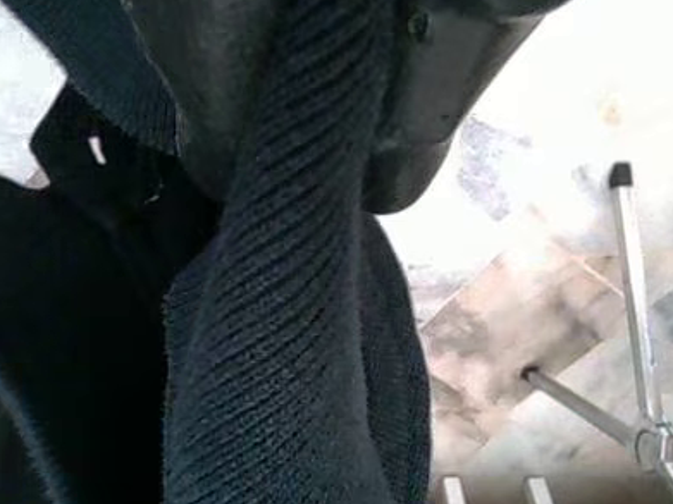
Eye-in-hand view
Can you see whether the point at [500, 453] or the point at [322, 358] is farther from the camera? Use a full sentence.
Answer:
From the camera's viewpoint, the farther of the point at [500, 453] and the point at [322, 358] is the point at [500, 453].
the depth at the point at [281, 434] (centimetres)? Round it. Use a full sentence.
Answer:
The range from the camera to the point at [281, 434] is 6 cm.
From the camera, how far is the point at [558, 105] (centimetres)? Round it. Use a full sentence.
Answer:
The camera's distance to the point at [558, 105] comes out to 87 cm.
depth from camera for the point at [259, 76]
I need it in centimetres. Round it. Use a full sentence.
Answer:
The picture puts the point at [259, 76] at a depth of 6 cm.
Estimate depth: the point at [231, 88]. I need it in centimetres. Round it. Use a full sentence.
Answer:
The point at [231, 88] is at a depth of 6 cm.
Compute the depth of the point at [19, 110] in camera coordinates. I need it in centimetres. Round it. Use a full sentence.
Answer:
The depth of the point at [19, 110] is 82 cm.
